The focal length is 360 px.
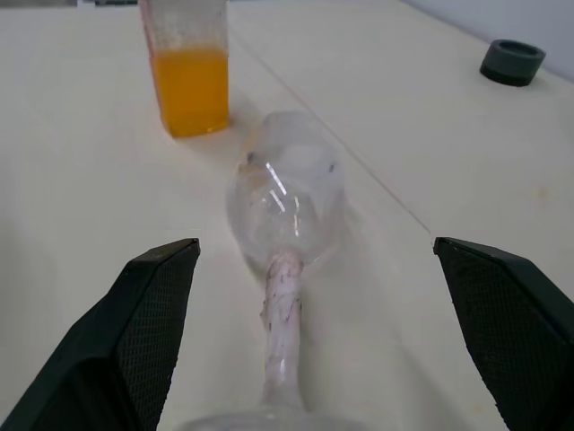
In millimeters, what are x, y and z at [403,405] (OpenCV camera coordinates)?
(53, 82, 153)

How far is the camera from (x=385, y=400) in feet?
0.51

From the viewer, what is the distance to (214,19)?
0.26 meters

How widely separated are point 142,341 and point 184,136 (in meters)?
0.25

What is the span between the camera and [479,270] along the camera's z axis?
0.263ft

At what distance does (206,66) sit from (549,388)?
0.28 meters

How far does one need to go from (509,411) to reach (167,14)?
280mm

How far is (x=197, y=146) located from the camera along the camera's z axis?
0.28 meters

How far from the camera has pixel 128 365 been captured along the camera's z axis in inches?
2.39

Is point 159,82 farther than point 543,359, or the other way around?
point 159,82

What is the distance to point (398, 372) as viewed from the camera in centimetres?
16.4

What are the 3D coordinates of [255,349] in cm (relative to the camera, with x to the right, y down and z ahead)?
(-1.2, 6.2, 16.4)

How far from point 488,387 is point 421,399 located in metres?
0.09

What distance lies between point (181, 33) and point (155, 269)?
238 millimetres

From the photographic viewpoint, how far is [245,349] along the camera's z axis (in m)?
0.16

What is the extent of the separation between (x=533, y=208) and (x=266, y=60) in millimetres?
309

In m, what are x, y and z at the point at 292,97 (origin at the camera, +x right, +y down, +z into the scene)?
(0.012, -0.117, 0.352)

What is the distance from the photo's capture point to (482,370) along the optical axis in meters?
0.08

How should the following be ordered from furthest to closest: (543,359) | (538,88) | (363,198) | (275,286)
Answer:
(538,88)
(363,198)
(275,286)
(543,359)

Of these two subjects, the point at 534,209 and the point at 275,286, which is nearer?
the point at 275,286

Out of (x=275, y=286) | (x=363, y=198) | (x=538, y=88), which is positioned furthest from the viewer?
(x=538, y=88)

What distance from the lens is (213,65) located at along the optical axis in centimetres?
28.2

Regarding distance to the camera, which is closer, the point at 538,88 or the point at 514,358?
the point at 514,358
